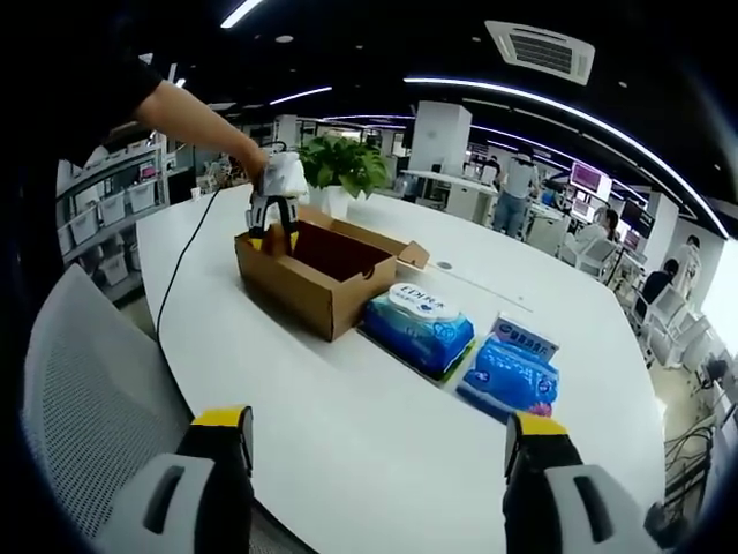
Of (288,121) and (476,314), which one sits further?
(288,121)

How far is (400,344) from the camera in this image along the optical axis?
334 mm

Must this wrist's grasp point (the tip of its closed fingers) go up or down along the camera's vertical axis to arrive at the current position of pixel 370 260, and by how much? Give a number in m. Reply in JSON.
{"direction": "up", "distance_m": 0.125}

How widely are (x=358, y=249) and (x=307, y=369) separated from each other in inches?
9.43

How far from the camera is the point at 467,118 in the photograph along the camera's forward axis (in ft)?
14.205

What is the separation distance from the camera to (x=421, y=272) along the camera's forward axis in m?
0.559

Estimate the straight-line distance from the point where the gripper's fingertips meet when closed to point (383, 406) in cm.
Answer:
16.0

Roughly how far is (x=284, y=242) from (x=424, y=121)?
569.8 centimetres

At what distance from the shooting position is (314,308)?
0.334 m

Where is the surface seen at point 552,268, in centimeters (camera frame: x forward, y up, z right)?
(75.2, 11.6, 66.0)

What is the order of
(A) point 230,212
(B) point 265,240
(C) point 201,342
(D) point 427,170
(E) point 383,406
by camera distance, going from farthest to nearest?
(D) point 427,170 > (A) point 230,212 > (B) point 265,240 > (C) point 201,342 > (E) point 383,406

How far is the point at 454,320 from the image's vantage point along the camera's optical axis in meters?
0.322

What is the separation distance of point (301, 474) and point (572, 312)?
2.265 feet

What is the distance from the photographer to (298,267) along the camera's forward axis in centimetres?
50.9

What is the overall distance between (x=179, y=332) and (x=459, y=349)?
0.446 meters

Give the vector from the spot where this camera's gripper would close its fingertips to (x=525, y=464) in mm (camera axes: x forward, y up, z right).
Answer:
(-68, -3, 40)

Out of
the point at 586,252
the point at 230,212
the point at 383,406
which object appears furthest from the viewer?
the point at 586,252

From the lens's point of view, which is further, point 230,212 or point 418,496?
point 230,212

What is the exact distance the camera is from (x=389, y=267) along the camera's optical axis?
0.395 meters

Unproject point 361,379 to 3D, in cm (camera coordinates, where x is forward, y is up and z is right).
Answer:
(30.0, -10.3, -2.3)

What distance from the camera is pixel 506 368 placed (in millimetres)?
263

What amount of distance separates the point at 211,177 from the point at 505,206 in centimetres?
570.8

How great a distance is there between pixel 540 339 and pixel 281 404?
1.218ft

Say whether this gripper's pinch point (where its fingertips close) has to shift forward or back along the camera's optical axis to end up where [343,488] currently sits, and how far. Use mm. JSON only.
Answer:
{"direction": "forward", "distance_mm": 54}

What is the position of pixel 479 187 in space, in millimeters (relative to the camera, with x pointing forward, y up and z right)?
(2964, 1566, 1399)

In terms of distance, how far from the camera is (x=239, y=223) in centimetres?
74.2
